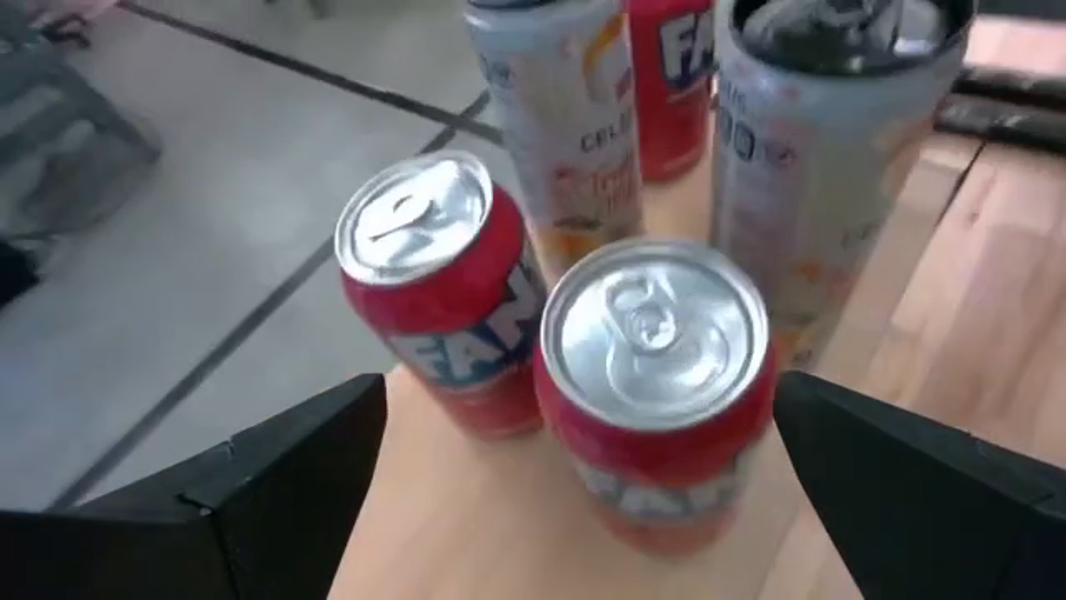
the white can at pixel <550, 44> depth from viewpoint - 6.8 inches.
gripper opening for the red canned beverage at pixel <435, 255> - 2.3 inches.
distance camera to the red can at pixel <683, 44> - 9.8 inches.
